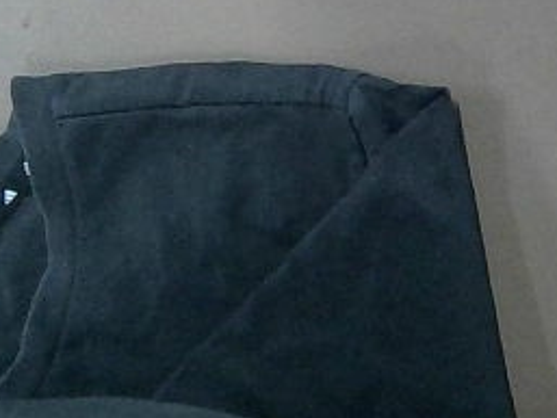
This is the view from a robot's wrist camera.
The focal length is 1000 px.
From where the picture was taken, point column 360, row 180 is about 30.5 cm away.
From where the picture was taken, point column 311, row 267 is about 32.2 cm away.
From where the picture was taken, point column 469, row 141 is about 29.3 cm away.
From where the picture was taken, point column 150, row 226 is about 36.0 cm away.
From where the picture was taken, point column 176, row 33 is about 34.9 cm away.
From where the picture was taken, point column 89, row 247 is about 37.9 cm away.
